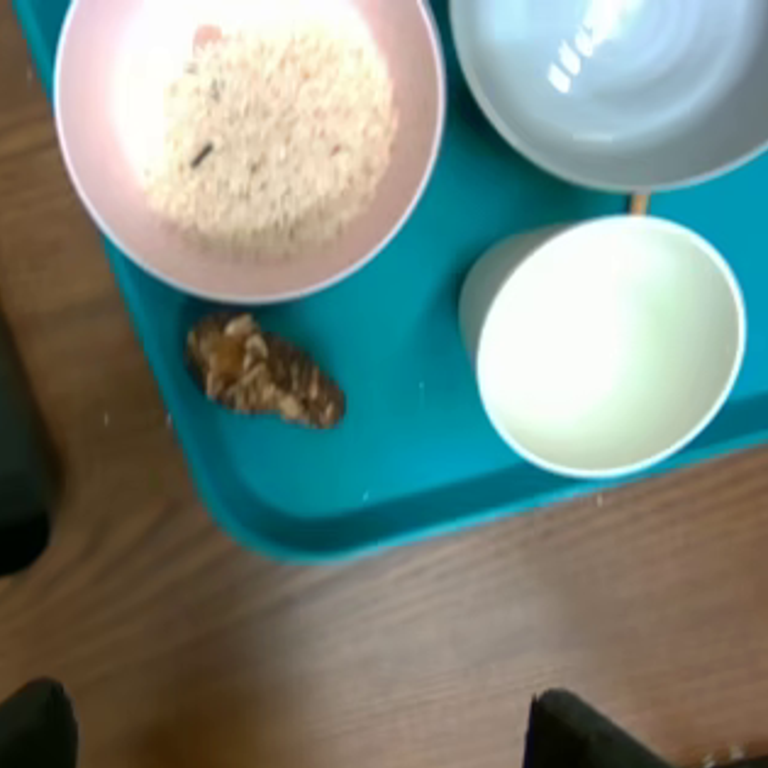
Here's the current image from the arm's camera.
How far is the small white cup near <600, 301> from where the picture was taken?
1: 222 millimeters 2: 30 millimeters 3: 114 millimeters 4: 59 millimeters
-> 1
How wide does the hand have to open to take the small white cup near <600, 301>?
1: 76 millimeters 2: 255 millimeters 3: 42 millimeters 4: 140 millimeters
-> 1
